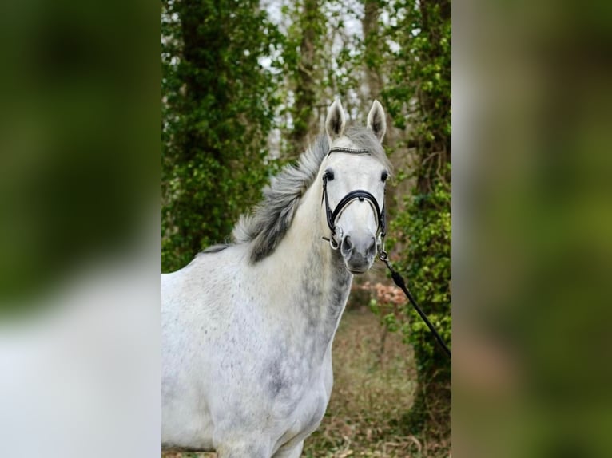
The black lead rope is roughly 2 centimeters across.
